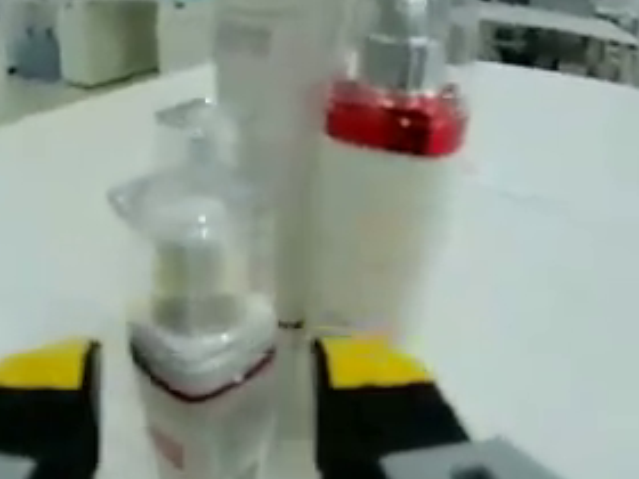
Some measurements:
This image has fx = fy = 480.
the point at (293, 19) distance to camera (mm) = 129
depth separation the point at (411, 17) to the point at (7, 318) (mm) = 100
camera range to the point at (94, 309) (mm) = 226
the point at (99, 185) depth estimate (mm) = 345
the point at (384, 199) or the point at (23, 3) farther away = point at (23, 3)
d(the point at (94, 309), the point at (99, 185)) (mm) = 154
